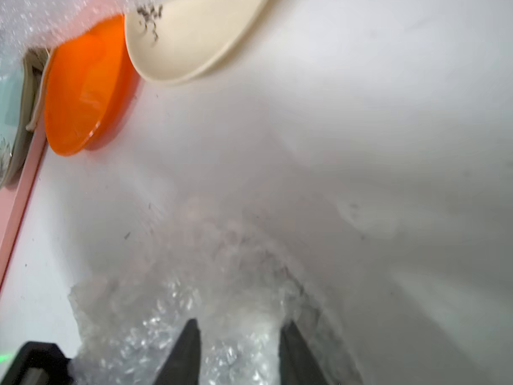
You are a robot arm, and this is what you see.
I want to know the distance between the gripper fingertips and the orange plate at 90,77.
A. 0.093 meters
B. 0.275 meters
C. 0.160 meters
B. 0.275 meters

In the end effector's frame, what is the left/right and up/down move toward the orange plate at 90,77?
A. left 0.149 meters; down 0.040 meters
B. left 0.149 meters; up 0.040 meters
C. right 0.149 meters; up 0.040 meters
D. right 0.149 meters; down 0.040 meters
B. left 0.149 meters; up 0.040 meters

